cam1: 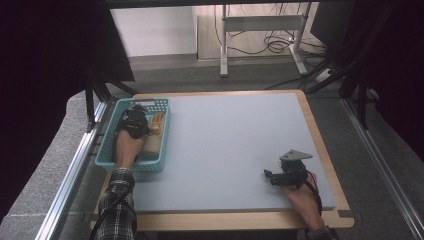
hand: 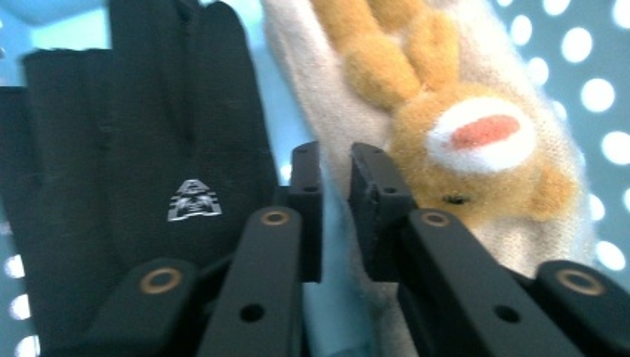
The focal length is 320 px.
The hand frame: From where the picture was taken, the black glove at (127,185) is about 10.5 centimeters away.
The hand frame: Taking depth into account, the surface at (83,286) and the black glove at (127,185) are 3.4 centimeters apart.
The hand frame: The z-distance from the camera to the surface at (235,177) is 11.4 centimeters.
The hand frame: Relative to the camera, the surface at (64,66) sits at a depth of 11.0 centimeters.
